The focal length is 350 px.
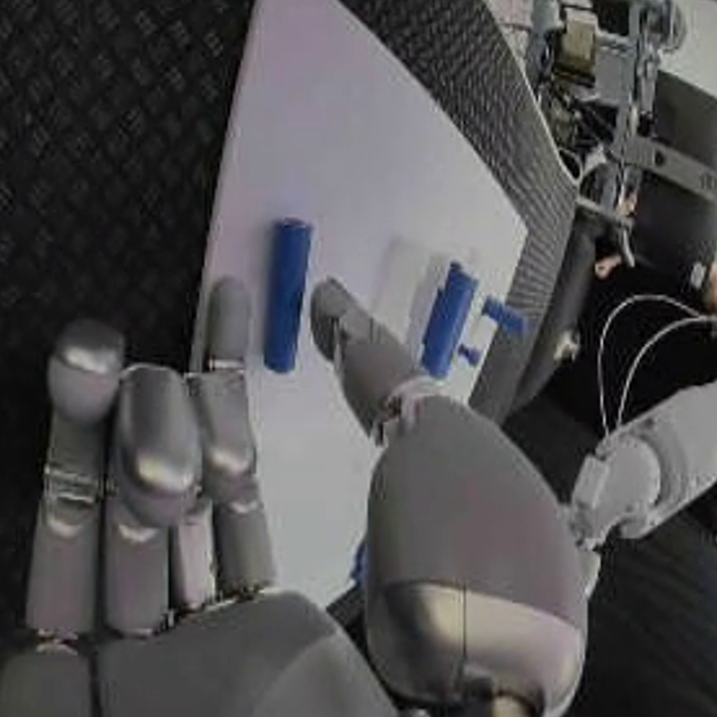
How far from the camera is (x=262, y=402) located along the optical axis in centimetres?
15.9

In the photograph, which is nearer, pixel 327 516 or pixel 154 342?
pixel 154 342

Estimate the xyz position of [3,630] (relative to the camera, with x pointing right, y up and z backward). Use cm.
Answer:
(-15.9, -10.2, -8.0)

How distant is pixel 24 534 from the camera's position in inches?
3.35

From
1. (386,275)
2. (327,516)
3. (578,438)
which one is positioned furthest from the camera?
(578,438)

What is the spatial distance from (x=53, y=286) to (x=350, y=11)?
5.67 inches

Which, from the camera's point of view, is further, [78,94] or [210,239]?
[210,239]

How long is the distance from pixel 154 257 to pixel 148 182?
0.021 m

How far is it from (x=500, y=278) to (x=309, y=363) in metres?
0.272

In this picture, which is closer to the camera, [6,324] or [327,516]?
[6,324]

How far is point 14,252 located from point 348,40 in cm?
14.1

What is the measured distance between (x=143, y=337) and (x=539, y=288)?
618 mm

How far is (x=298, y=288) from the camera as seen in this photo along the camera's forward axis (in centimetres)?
13.0

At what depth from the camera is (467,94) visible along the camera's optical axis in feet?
0.690

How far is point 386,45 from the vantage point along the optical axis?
144 mm

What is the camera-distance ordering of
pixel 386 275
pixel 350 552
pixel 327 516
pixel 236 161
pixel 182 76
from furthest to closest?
pixel 350 552
pixel 327 516
pixel 386 275
pixel 236 161
pixel 182 76

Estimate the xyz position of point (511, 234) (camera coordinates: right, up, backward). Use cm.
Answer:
(16.6, 10.6, -35.2)

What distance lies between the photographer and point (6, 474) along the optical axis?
76mm

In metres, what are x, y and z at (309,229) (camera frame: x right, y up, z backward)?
(-0.017, 0.038, -0.124)

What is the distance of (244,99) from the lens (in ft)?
0.337

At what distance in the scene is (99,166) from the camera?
7.8 cm

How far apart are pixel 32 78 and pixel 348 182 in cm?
12.7

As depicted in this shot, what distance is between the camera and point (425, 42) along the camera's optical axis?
0.163 meters
